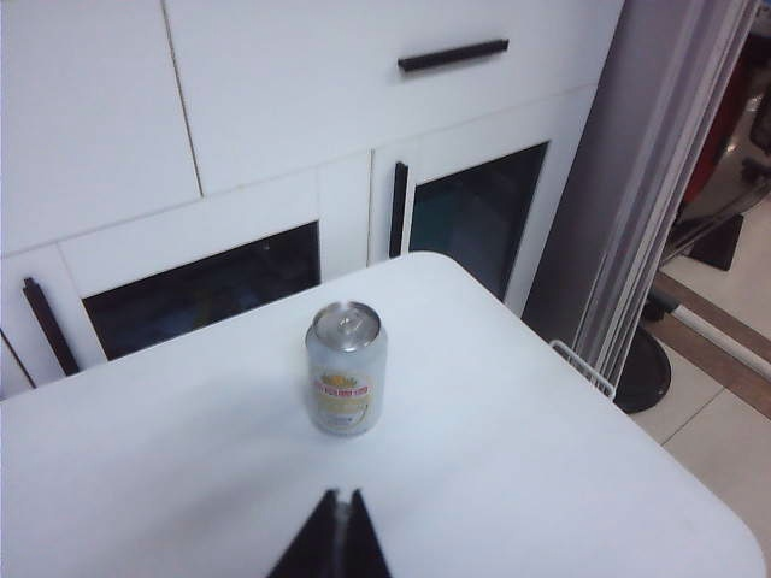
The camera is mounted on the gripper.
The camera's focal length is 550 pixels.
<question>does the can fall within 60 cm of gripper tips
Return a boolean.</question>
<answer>True</answer>
